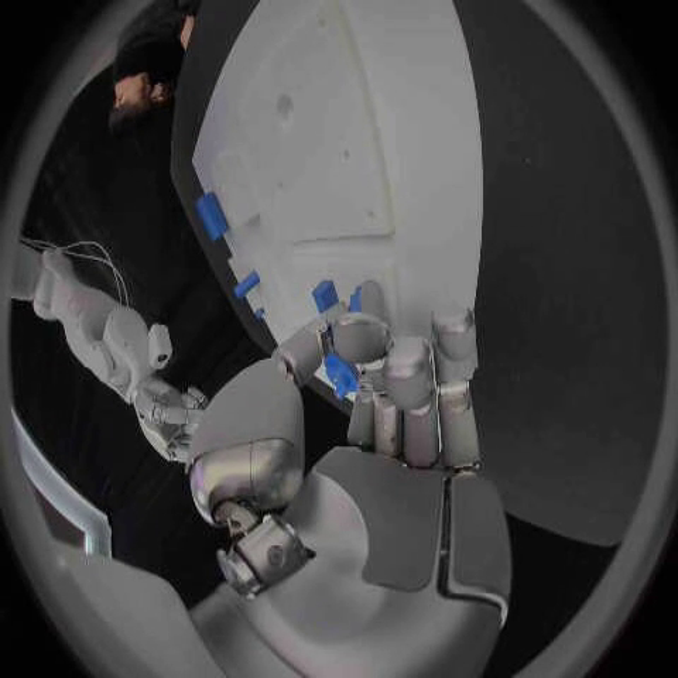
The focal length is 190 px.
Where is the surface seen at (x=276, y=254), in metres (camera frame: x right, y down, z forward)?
(-0.076, -0.076, 0.200)

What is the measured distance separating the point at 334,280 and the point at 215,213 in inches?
8.72

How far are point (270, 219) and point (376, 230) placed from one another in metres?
0.123

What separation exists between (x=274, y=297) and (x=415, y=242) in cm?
21.7

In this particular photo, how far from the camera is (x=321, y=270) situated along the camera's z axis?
0.531 ft

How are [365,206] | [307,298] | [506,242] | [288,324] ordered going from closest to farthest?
[506,242]
[365,206]
[307,298]
[288,324]

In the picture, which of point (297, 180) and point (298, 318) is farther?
point (298, 318)

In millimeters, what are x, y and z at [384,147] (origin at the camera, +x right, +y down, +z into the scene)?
(23, -82, 81)

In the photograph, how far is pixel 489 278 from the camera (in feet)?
0.283

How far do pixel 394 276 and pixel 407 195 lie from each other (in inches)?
1.64

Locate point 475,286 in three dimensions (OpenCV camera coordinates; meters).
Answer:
(0.077, -0.025, 0.094)

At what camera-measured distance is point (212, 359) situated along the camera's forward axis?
106.5 centimetres

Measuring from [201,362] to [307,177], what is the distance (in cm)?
127.0

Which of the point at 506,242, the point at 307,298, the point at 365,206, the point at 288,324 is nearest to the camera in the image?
the point at 506,242

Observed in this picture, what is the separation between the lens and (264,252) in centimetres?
21.5

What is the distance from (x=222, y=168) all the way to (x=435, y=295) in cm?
23.1

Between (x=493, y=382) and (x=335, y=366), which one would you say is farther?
(x=335, y=366)

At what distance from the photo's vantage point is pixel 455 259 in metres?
0.093

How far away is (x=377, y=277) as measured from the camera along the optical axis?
4.91 inches

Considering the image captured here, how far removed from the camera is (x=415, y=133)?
68 millimetres

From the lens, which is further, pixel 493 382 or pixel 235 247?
pixel 235 247

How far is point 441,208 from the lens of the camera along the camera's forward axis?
0.273 feet

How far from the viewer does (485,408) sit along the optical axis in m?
0.137
